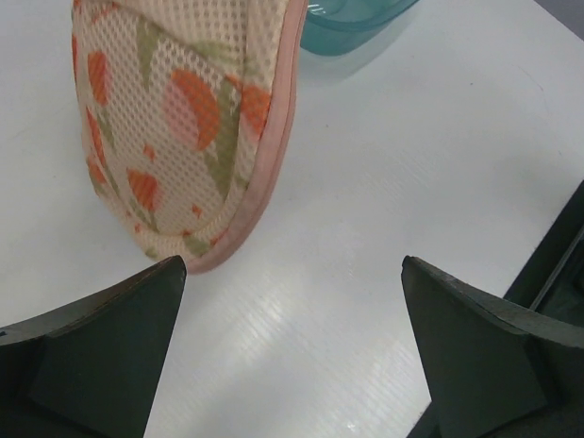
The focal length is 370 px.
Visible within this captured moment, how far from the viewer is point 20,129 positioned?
1.132 ft

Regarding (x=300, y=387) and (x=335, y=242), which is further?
(x=335, y=242)

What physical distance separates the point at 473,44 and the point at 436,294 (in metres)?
0.502

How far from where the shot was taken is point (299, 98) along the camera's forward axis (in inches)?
16.35

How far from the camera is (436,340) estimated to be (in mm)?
113

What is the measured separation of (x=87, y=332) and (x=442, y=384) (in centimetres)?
9.7

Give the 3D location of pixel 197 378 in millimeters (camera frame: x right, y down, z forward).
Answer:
(-77, 130, 301)

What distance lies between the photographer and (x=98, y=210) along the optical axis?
33.2cm

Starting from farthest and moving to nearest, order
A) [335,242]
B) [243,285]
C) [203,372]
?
[335,242] > [243,285] > [203,372]

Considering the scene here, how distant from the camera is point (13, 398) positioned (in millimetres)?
61

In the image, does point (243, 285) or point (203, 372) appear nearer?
point (203, 372)

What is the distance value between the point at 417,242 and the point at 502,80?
27.2cm

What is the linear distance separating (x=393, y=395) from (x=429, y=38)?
0.436 meters

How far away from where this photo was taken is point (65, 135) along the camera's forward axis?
35.1cm

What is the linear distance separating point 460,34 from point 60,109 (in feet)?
1.625

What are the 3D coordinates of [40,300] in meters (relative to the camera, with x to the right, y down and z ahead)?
(-0.205, 0.066, 0.299)

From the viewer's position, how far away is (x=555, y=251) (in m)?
0.409

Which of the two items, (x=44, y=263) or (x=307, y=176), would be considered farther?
(x=307, y=176)

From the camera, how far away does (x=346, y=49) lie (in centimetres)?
42.6

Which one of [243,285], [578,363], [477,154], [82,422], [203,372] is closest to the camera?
[578,363]

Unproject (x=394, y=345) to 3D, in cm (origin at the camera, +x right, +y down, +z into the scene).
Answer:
(9.5, 11.8, 33.9)

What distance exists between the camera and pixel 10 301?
0.968 ft
